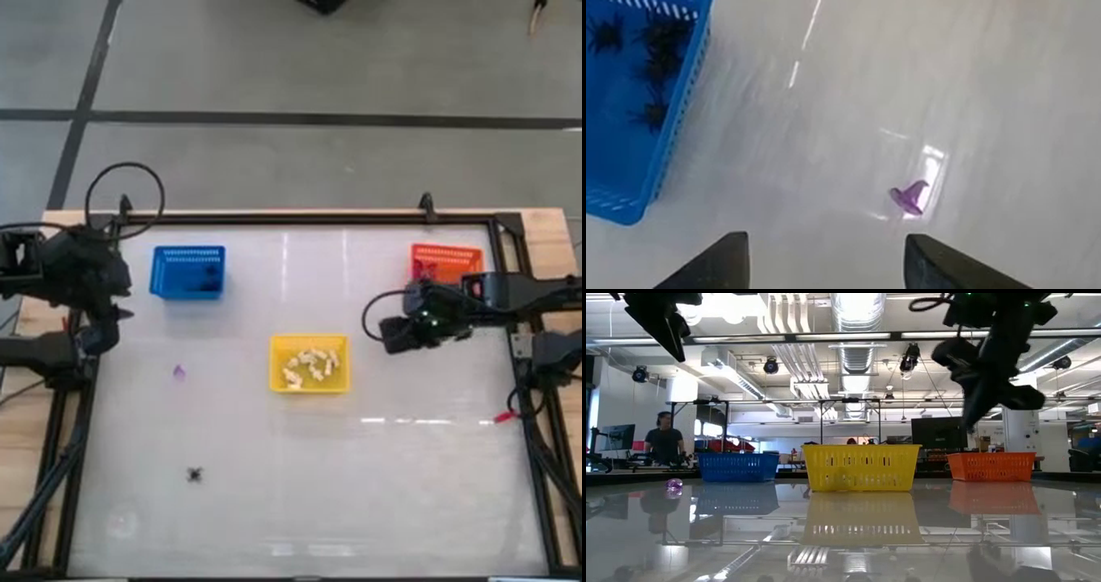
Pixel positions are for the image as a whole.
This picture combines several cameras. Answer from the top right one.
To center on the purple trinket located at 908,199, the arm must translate right.
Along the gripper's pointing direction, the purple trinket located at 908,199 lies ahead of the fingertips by 0.200 m.
